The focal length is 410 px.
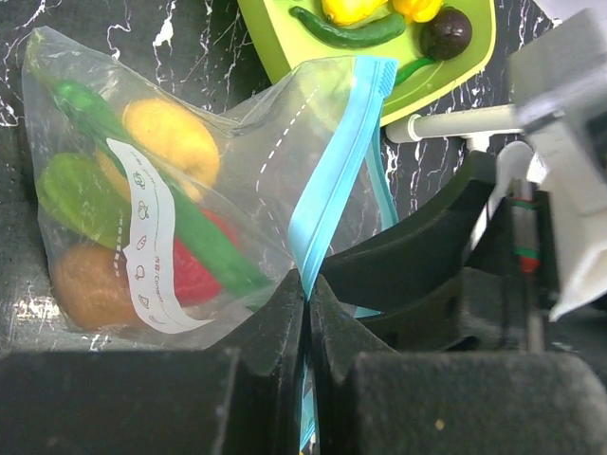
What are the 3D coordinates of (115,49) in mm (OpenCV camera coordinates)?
(-160, -152, 352)

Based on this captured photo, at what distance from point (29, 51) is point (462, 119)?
0.41 meters

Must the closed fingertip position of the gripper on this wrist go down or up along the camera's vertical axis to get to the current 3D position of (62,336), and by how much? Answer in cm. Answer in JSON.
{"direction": "down", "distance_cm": 7.3}

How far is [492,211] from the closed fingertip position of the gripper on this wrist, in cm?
7.8

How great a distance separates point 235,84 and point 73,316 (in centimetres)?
26.2

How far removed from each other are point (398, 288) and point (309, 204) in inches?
3.43

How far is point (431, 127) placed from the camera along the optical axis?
0.49 meters

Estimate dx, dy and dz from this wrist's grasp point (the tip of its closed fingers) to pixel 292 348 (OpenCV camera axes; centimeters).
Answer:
(-0.3, 0.6, -6.4)

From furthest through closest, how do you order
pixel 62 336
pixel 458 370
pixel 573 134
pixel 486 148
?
pixel 486 148
pixel 62 336
pixel 573 134
pixel 458 370

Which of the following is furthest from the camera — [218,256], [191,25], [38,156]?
[191,25]

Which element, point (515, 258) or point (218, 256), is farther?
point (218, 256)

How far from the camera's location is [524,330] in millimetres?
112

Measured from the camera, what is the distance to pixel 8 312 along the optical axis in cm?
32.1

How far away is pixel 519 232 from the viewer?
0.13 meters

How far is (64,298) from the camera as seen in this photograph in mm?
333

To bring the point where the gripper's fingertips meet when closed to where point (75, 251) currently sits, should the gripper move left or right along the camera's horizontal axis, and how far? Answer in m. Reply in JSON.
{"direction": "left", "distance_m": 0.178}

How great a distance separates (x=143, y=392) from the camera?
0.103ft

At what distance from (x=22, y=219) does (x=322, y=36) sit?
351 mm

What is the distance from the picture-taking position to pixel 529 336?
4.49 inches

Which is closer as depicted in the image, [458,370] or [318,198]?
[458,370]

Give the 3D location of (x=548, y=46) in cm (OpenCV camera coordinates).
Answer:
(6.6, -4.9, 10.8)

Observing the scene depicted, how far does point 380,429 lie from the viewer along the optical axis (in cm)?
3.0

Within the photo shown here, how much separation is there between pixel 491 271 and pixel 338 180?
60 millimetres

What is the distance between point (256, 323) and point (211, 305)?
0.398 ft

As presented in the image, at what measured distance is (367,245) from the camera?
194mm

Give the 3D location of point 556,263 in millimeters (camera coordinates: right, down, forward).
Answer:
(78, 11, 124)

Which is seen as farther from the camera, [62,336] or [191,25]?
[191,25]
